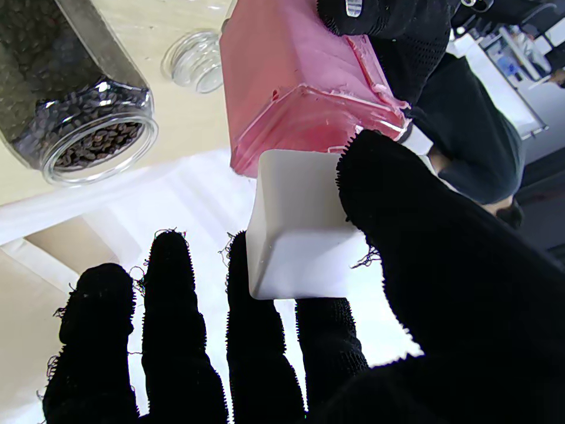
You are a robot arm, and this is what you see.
viewer distance to the spot at x=291, y=282 (centimetres): 11.9
the spot at x=90, y=25 observed depth (centimetres): 23.7
the spot at x=171, y=133 depth value (centimetres): 62.5
the spot at x=209, y=294 camera distance (centimetres): 61.6
